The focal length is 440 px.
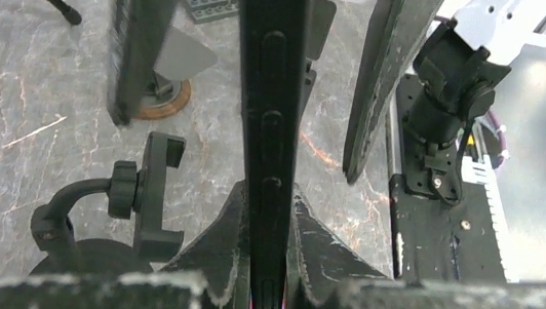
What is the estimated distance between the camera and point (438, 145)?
20.93 inches

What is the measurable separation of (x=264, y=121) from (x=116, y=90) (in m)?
0.09

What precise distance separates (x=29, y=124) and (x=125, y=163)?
0.29 meters

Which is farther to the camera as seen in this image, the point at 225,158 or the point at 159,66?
the point at 225,158

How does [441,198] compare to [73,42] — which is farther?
[73,42]

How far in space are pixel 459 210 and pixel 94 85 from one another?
17.50 inches

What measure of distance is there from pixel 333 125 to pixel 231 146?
0.13 meters

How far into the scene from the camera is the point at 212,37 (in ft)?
2.01

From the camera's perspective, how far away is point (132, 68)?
0.455ft

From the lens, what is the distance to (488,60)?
426 mm

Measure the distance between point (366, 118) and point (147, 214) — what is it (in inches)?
5.64

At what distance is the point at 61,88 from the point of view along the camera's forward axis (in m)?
0.51

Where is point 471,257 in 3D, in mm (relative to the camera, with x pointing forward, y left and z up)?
(462, -207, -107)

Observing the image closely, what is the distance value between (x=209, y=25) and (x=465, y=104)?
0.36m

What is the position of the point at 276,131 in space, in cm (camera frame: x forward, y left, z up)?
(6.6, -0.1, 0.3)

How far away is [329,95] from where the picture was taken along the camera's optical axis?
1.894 feet

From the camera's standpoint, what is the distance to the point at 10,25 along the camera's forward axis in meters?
0.56

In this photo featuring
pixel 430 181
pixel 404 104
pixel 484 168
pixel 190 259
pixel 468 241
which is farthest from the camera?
pixel 404 104

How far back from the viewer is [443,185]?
50.6cm

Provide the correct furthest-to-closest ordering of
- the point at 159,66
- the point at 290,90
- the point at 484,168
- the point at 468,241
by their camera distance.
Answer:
the point at 484,168
the point at 468,241
the point at 159,66
the point at 290,90

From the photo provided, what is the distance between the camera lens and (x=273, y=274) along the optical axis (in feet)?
0.32

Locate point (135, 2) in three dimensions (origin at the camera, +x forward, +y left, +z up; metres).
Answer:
(0.131, 0.041, 0.045)

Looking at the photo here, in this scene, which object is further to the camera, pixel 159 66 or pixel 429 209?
pixel 429 209
